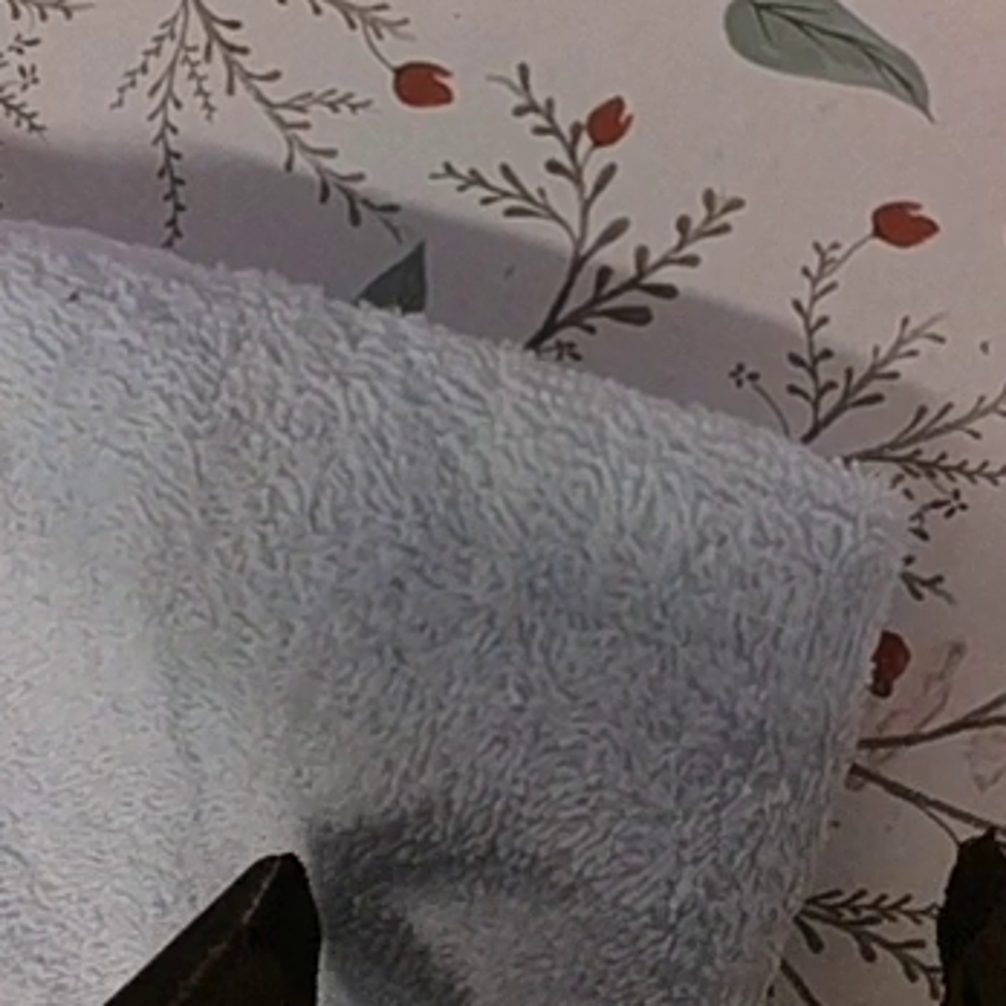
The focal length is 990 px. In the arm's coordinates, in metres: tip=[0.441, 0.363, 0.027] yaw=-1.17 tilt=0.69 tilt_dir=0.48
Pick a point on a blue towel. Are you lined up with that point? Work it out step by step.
Blue towel: at (122, 573)
Going straight down, the gripper lands at: (631, 904)
Gap right in the image ≈ -0.057 m
Gap up in the image ≈ 0.035 m
Image right, in the arm's axes = (cos(yaw), sin(yaw)) = (cos(-1.17), sin(-1.17)) = (0.390, -0.921)
Image up, in the arm's axes = (-sin(yaw), cos(yaw)) = (0.921, 0.390)
Move = gap right × image right + gap up × image up = -0.057 × (0.390, -0.921) + 0.035 × (0.921, 0.390) = (0.010, 0.066) m
New position = tip + move = (0.441, 0.363) + (0.010, 0.066) = (0.451, 0.429) m
Distance to move = √(0.010² + 0.066²) = 0.067 m
Lined up (within 0.02 m)? 0.067 ≥ 0.02, so no
